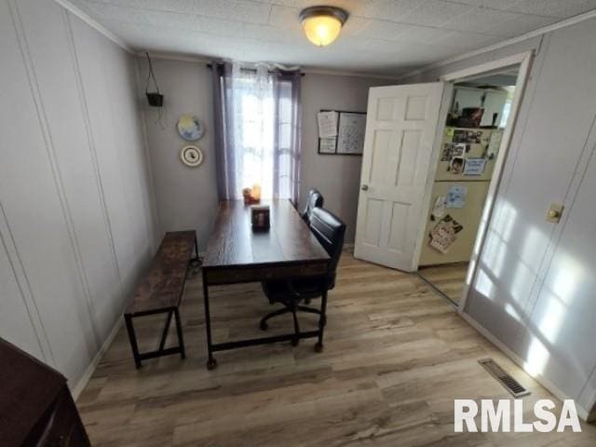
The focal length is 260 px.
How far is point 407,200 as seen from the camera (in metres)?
2.82

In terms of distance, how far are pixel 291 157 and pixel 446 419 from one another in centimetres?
261

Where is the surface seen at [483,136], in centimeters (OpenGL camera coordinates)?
(197, 92, -277)

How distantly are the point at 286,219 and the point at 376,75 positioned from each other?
2133mm

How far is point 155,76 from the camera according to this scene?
8.54ft

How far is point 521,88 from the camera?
1777 millimetres

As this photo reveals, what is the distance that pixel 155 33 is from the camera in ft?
6.48

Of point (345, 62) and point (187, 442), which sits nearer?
point (187, 442)

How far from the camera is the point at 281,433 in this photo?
4.49 feet

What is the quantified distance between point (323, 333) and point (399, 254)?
1.46 m

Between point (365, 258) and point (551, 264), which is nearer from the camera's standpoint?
point (551, 264)

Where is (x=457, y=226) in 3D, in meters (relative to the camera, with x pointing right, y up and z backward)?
(1.88, -0.04, -3.07)

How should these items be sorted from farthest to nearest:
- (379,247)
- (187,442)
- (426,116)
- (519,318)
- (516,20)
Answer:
(379,247) → (426,116) → (519,318) → (516,20) → (187,442)

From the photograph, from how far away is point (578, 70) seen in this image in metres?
1.48

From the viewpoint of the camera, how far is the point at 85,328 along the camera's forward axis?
1621mm

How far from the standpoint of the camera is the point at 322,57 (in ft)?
8.10

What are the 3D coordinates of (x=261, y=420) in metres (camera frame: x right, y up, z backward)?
(-0.20, -1.08, -1.43)

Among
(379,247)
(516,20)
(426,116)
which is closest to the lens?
(516,20)

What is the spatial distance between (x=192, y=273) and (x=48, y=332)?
153 cm

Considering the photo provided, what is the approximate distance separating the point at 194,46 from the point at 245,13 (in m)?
0.91

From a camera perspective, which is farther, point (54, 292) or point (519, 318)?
point (519, 318)

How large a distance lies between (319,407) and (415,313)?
1271 millimetres

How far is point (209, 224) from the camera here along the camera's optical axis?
3170mm
